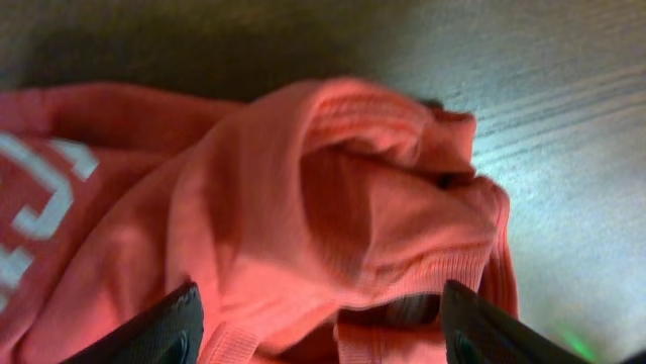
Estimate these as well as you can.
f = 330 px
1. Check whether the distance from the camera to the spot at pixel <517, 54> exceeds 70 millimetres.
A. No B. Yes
B
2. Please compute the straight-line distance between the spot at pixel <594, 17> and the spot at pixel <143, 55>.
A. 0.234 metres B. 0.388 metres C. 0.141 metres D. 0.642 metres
A
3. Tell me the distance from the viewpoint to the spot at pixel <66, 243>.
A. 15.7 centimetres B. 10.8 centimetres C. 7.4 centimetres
B
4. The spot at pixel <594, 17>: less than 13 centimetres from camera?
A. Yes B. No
B
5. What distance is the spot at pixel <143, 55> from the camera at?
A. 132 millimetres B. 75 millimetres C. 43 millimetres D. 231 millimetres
A
